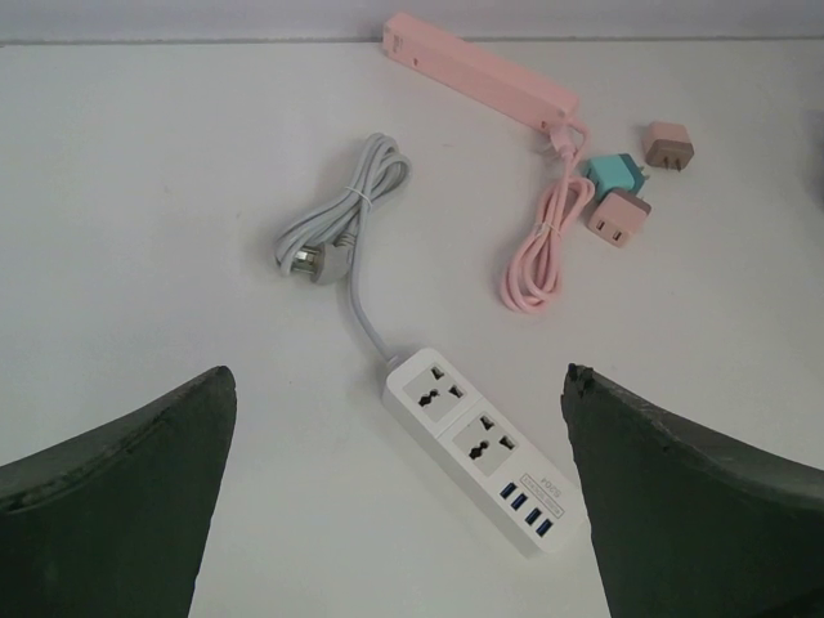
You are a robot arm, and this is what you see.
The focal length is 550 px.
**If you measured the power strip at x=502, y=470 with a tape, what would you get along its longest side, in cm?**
Approximately 15.8 cm

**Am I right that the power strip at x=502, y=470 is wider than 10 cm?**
No

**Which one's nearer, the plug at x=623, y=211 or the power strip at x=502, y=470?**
The power strip

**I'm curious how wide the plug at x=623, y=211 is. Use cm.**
Approximately 4.2 cm

